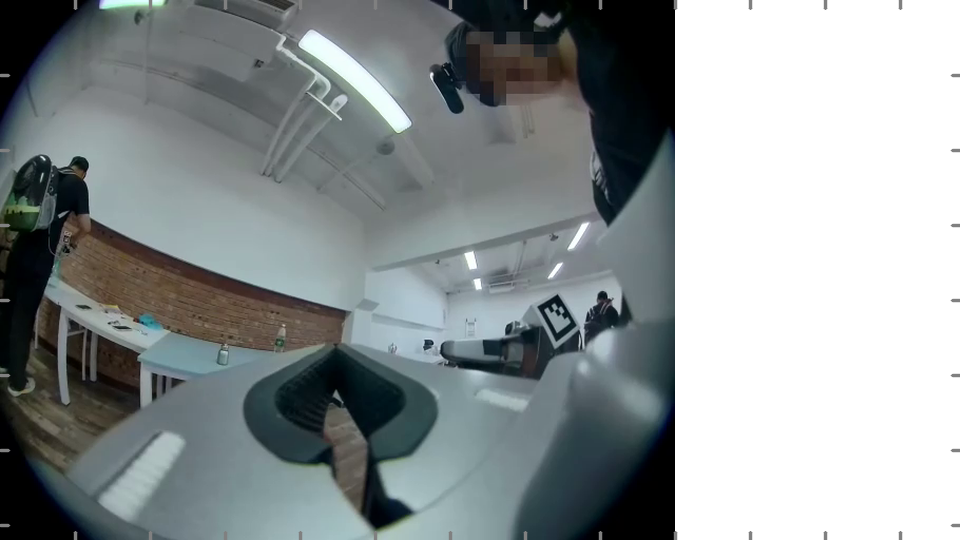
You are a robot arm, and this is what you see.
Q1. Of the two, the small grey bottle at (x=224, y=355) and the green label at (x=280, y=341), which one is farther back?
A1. The green label.

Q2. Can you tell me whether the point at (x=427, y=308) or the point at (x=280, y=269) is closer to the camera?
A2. The point at (x=280, y=269).

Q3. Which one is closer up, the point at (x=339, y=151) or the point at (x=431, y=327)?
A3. The point at (x=339, y=151).

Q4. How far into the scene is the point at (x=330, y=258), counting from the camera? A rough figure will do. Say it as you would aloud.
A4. Seven feet.

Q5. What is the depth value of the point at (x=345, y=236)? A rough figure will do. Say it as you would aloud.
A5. Eight feet.

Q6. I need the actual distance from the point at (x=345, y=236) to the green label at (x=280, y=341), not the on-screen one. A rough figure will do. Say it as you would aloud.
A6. Six feet.

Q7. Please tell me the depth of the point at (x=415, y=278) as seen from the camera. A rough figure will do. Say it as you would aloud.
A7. Twelve feet.

